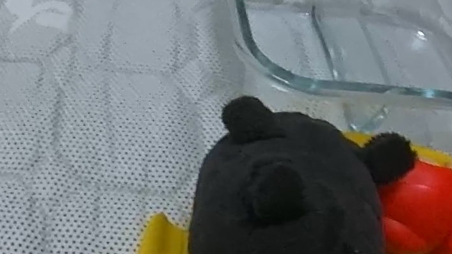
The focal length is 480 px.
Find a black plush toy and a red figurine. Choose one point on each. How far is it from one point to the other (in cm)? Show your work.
Black plush toy: at (284, 221), depth ≈ 13.5 cm
Red figurine: at (444, 215), depth ≈ 18.4 cm
Gap in the image plane ≈ 7.6 cm
Depth gap = 18.4 − 13.5 = 4.9 cm
Distance = √(gap in the image plane² + depth gap²) = √(7.6² + 4.9²) = 9.0 cm
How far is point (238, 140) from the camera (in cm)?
16.2
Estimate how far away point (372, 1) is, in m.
0.34
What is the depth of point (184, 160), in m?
0.23
